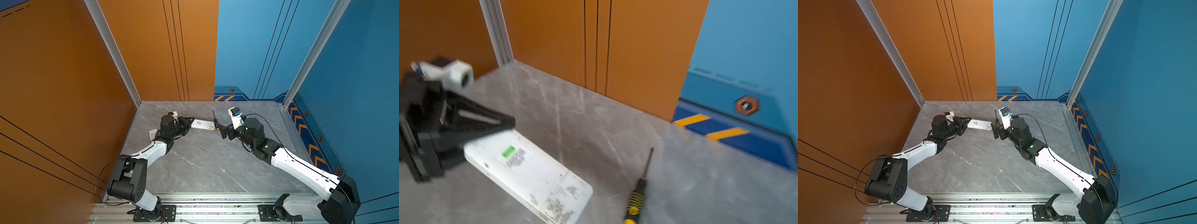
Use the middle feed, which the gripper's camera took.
If I'm looking through this camera, how far away is the white rectangular plastic remote control at <528, 176>?
[A] 4.4 in
[B] 8.9 in

B

In the real world, how long is the white rectangular plastic remote control at <528, 176>?
[A] 5.1 in
[B] 3.5 in

A

